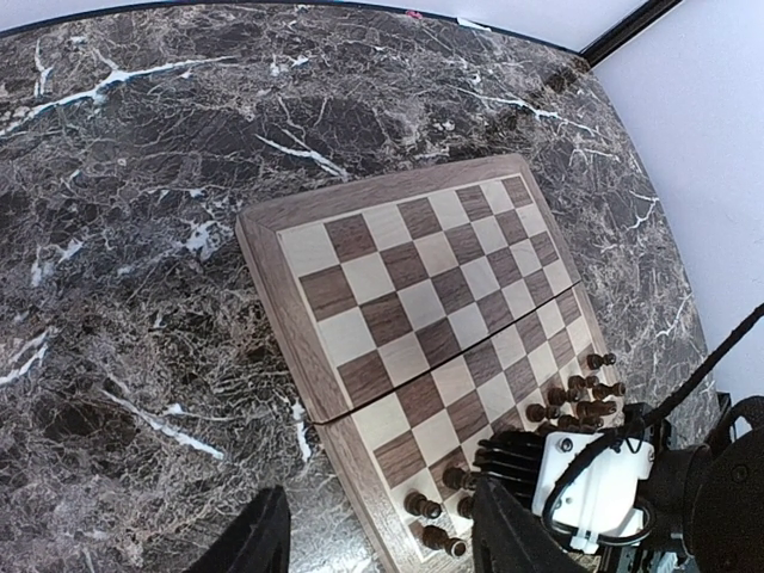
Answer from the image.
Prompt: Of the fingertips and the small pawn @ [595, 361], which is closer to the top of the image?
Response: The small pawn @ [595, 361].

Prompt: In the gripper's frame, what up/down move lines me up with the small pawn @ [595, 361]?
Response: Down by 11.4 centimeters.

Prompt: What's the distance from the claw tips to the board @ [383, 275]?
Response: Roughly 19.6 centimeters.

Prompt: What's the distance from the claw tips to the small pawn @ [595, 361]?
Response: Roughly 32.4 centimeters.

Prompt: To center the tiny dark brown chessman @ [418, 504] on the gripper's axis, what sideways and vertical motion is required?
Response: Right by 2.6 centimeters and down by 13.2 centimeters.

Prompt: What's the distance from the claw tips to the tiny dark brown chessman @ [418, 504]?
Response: Roughly 16.5 centimeters.

